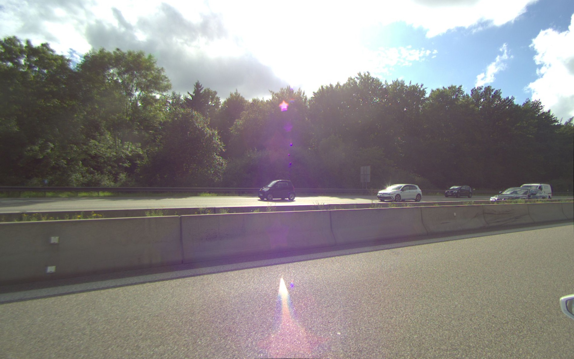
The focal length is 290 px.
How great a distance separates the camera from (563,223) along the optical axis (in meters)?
11.7

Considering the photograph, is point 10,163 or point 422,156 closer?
point 10,163

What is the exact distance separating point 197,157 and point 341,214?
86.6 ft

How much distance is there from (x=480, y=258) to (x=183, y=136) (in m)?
29.1

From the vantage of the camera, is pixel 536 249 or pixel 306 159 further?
pixel 306 159

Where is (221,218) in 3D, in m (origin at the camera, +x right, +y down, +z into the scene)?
(-1.35, 0.71, 5.86)

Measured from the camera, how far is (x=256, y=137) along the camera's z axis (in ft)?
154

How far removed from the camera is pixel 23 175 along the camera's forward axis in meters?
25.9

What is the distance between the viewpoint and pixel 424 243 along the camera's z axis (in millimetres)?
7335

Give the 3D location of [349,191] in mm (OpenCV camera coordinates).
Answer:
(7259, 1088, 35692)

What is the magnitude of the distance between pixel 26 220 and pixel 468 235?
397 inches

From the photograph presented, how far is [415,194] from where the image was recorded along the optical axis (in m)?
25.3

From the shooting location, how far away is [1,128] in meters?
22.0

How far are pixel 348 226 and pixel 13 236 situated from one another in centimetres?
637

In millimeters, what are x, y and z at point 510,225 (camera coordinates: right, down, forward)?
(8084, 1535, 10736)

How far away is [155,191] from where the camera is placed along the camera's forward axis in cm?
2526

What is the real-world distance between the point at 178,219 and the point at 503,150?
285 feet

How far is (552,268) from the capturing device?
5.37 m

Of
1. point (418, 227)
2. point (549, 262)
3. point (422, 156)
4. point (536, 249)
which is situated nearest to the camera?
point (549, 262)

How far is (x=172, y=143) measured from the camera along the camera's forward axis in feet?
101

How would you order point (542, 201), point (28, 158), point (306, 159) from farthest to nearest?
point (306, 159)
point (28, 158)
point (542, 201)

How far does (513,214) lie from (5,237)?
50.1ft

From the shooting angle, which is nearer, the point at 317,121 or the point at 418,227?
the point at 418,227
